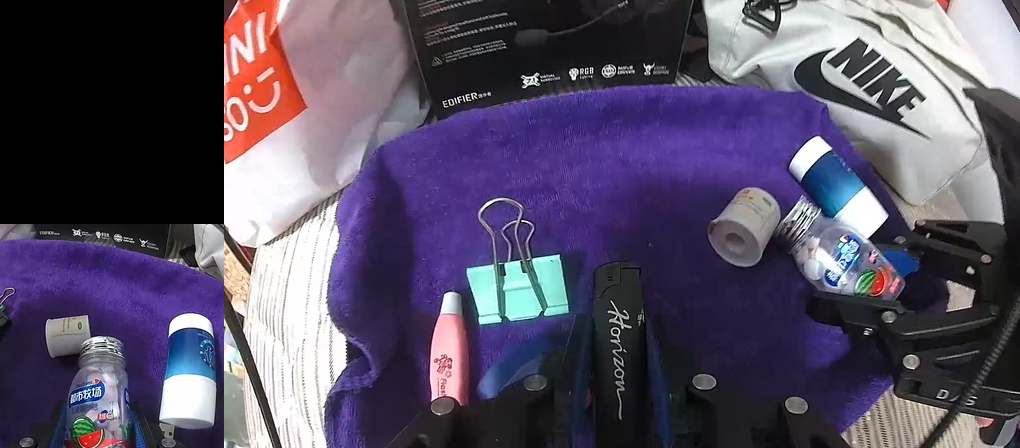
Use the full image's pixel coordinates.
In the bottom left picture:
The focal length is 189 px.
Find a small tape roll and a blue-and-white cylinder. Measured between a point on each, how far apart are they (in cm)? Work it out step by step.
Small tape roll: pixel (67, 334), depth ≈ 12.8 cm
Blue-and-white cylinder: pixel (191, 370), depth ≈ 10.1 cm
Offset in the image plane ≈ 7.9 cm
Depth offset = 12.8 − 10.1 = 2.7 cm
Distance = √(offset in the image plane² + depth offset²) = √(7.9² + 2.7²) = 8.3 cm
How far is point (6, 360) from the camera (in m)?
0.15
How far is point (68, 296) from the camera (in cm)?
18.2
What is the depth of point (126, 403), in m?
0.10
